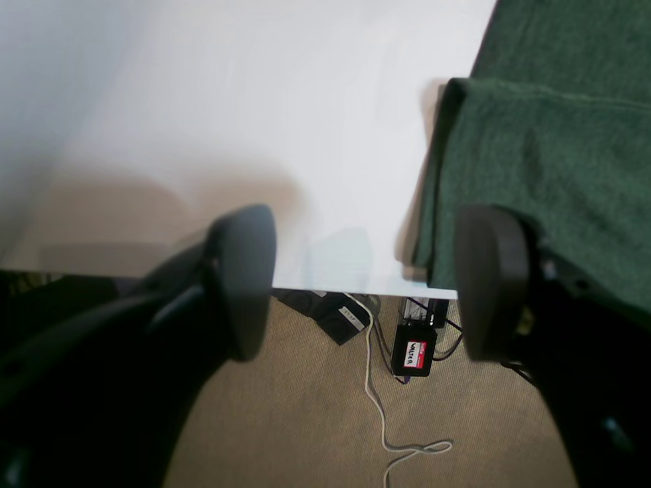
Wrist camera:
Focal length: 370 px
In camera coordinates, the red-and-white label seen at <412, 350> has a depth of 0.925 metres.
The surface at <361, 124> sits 0.158 metres from the camera.
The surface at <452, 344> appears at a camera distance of 1.016 metres.
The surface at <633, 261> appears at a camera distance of 0.166 metres.
